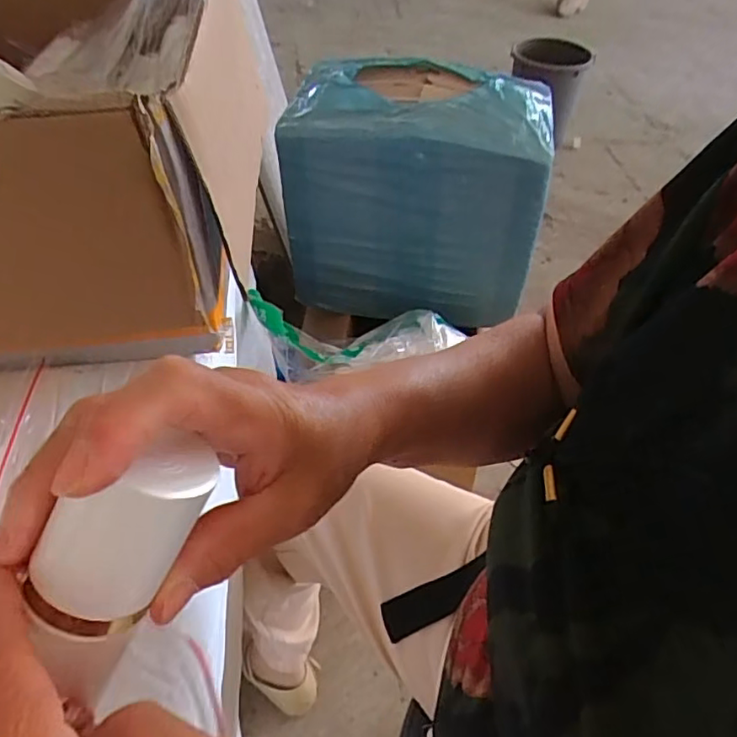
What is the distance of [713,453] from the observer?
21.8cm

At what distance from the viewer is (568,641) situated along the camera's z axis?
23.6cm

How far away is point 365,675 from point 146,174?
0.821 meters

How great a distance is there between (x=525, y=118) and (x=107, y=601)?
90.4 cm

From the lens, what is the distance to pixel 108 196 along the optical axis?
14.29 inches

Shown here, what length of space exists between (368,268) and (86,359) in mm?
624

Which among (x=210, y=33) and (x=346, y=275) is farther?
(x=346, y=275)

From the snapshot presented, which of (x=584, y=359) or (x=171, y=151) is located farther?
(x=171, y=151)

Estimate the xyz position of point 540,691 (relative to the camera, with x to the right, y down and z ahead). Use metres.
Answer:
(0.070, 0.131, 0.239)

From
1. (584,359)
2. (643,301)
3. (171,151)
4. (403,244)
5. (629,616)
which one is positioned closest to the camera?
(629,616)

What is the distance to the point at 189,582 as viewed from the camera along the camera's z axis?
0.197m

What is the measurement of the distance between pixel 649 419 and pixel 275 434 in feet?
0.514

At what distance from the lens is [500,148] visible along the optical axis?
0.858 metres

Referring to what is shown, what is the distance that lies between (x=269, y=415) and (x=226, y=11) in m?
0.431

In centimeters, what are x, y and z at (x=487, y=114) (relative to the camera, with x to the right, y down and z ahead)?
(17.8, -38.1, 88.0)

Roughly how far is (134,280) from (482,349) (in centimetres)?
24.9

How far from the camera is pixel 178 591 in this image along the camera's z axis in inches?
7.68

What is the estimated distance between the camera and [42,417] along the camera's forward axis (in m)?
0.443

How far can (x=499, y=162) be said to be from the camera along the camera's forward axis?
0.871 m

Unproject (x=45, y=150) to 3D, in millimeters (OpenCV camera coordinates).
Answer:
(-183, -124, 334)

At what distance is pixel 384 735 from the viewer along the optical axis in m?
0.866

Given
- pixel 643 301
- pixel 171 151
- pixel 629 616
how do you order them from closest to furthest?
pixel 629 616 < pixel 643 301 < pixel 171 151

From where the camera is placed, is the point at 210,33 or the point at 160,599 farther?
the point at 210,33
